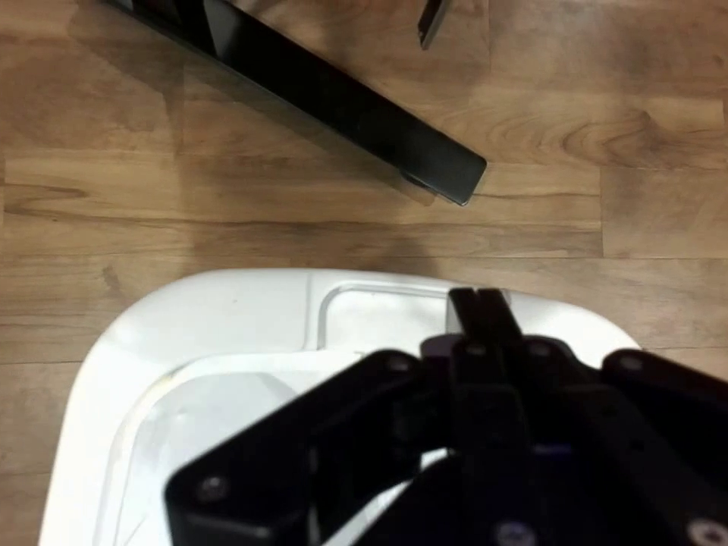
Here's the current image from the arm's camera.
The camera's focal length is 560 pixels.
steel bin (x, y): Can't see any steel bin.
wood floor (x, y): column 680, row 204
the black bar near column 362, row 114 distance to camera: 78.5 cm.
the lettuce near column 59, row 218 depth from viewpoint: Not in view.
white bin pixel: column 218, row 311
